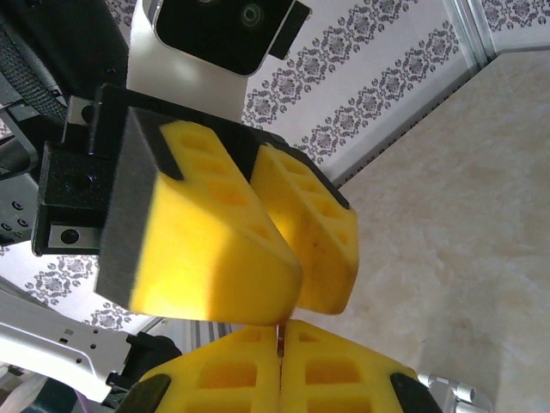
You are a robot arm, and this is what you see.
Input: Taking 150 cm as the threshold, is the spot at 411,34 beyond it from the camera? (Y/N)
Output: N.
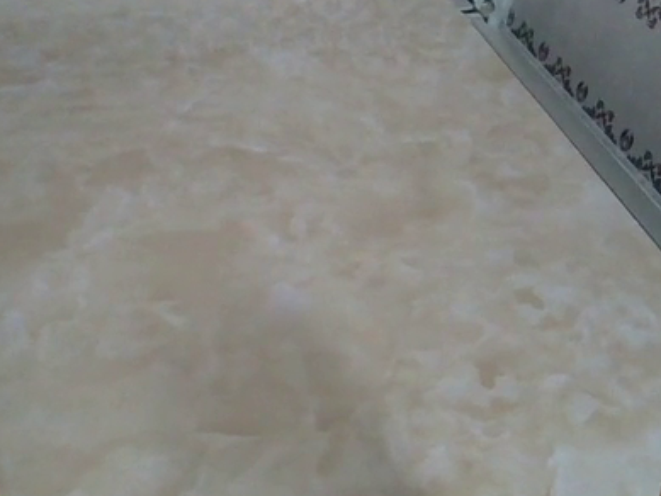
Input: Taking 50 cm as the threshold, is the spot at 412,454 beyond it from the camera? (Y/N)
Output: N.
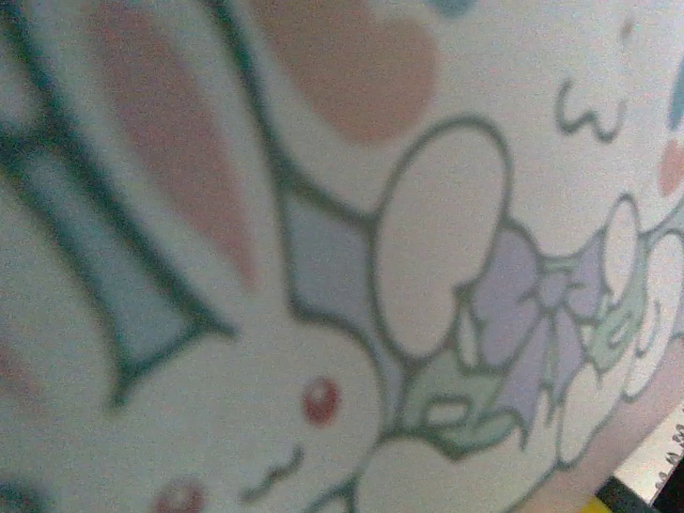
Input: Taking 30 cm as the threshold, is the spot at 650,473 beyond it from the camera? (Y/N)
Output: Y.
